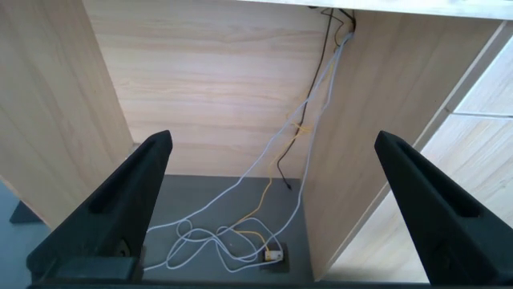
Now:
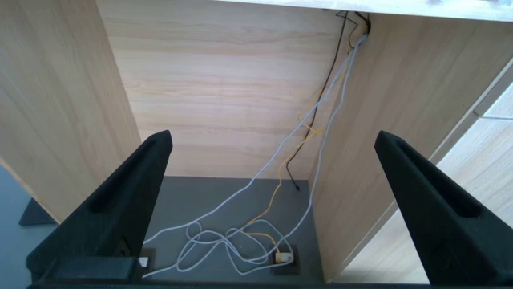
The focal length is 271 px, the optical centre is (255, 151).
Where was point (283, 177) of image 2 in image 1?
[273, 175]
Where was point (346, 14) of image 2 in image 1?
[332, 11]
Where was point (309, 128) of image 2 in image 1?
[298, 126]
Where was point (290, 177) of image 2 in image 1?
[281, 176]
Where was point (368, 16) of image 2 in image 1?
[353, 14]
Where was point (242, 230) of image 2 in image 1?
[232, 228]
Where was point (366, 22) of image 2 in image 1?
[352, 20]
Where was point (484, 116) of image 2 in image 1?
[455, 113]
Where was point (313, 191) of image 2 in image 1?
[302, 189]
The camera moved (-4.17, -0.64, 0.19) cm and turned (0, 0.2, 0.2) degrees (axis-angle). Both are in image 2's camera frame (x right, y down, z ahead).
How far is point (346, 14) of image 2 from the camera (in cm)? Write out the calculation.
In image 1: (332, 11)
Lens distortion: small
Corrected for the turn = (332, 11) rotated by (0, -0.2, -0.2) degrees = (330, 11)
Disparity in x = 330 - 346 = -16 px
Pixels from centre = 330 - 255 = 75 px
Depth = (focal length * move right - pixels from centre * move ahead) / disparity = (271 * (-4.17) - 75 * 0.19) / (-16) = (-1130.07 - 14.25) / (-16) = -1144.32 / (-16) = 71.5 cm
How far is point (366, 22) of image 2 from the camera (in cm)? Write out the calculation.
In image 1: (352, 20)
Lens distortion: small
Corrected for the turn = (352, 20) rotated by (0, -0.2, -0.2) degrees = (350, 20)
Disparity in x = 350 - 366 = -16 px
Pixels from centre = 350 - 255 = 95 px
Depth = (focal length * move right - pixels from centre * move ahead) / disparity = (271 * (-4.17) - 95 * 0.19) / (-16) = (-1130.07 - 18.05) / (-16) = -1148.12 / (-16) = 71.8 cm
